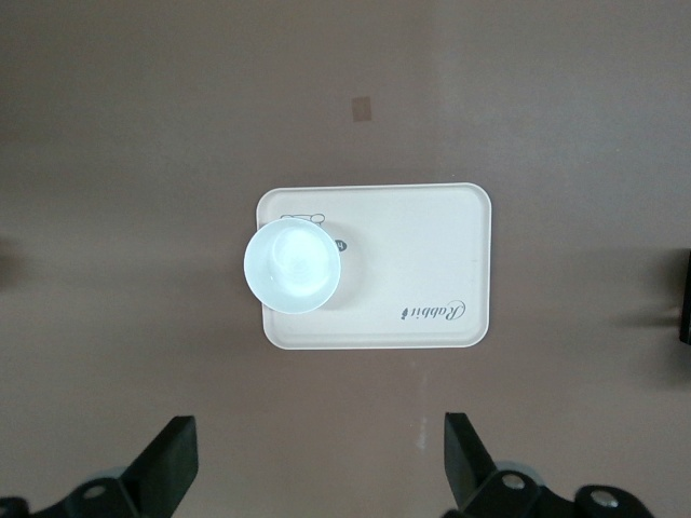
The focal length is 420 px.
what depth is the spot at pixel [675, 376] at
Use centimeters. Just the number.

56.9

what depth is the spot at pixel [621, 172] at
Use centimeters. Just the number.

53.1

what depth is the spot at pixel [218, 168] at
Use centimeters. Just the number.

55.1

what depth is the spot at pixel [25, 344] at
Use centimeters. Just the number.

60.1

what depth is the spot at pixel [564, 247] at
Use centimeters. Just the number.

54.9

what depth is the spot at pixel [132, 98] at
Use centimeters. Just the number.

54.1

